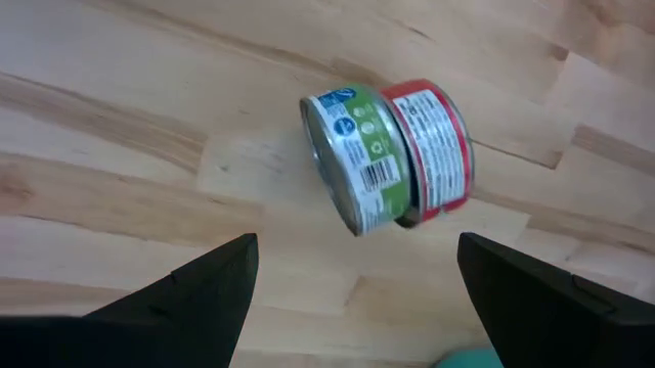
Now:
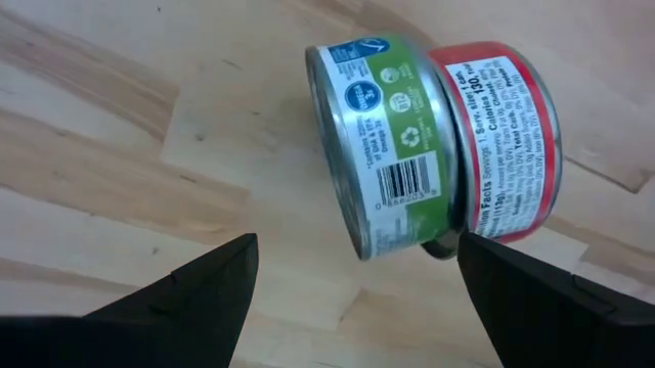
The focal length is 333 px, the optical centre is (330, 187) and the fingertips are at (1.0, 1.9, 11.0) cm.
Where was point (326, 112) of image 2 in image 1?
[321, 139]
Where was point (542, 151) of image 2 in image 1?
[458, 146]
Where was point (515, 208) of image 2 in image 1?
[449, 183]
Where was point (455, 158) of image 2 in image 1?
[406, 157]
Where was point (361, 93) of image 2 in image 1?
[343, 125]
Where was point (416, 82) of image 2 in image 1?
[375, 113]
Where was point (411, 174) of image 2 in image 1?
[380, 170]
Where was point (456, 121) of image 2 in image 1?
[403, 134]
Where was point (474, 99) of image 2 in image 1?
[412, 119]
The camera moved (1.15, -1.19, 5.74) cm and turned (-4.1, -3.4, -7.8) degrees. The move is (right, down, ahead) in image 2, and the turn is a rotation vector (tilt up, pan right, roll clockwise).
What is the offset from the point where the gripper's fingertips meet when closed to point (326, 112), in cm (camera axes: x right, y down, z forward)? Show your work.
In image 1: (321, 139)
Lens distortion: small
Corrected for the turn = (321, 139) rotated by (4.1, 3.4, 7.8) degrees = (349, 115)
Shift in x = 349 - 326 = 23 px
Pixels from centre = 349 - 330 = 19 px
Depth = (focal length * move right - pixels from centre * move ahead) / shift = (333 * 1.15 - 19 * 5.74) / 23 = (382.95 - 109.06) / 23 = 273.89 / 23 = 11.9 cm
Right of the camera = (x - centre x) * depth / focal length = (326 - 330) * 11.9 / 333 = -0.1 cm
Down from the camera = (y - centre y) * depth / focal length = (112 - 187) * 11.9 / 333 = -2.7 cm
From the fingertips = (right, down, depth) - fingertips = (-0.1, -2.7, 11.9) - (1.0, 1.9, 11.0) = (-1.1, -4.6, 0.9) cm
Between the fingers? no
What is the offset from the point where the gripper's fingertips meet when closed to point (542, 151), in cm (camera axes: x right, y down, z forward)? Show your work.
In image 1: (458, 146)
Lens distortion: small
Corrected for the turn = (458, 146) rotated by (4.1, 3.4, 7.8) degrees = (489, 140)
Shift in x = 489 - 542 = -53 px
Pixels from centre = 489 - 330 = 159 px
Depth = (focal length * move right - pixels from centre * move ahead) / shift = (333 * 1.15 - 159 * 5.74) / (-53) = (382.95 - 912.66) / (-53) = -529.71 / (-53) = 10.0 cm
Right of the camera = (x - centre x) * depth / focal length = (542 - 330) * 10.0 / 333 = 6.4 cm
Down from the camera = (y - centre y) * depth / focal length = (151 - 187) * 10.0 / 333 = -1.1 cm
From the fingertips = (right, down, depth) - fingertips = (6.4, -1.1, 10.0) - (1.0, 1.9, 11.0) = (5.4, -3.0, -1.0) cm
Between the fingers? no
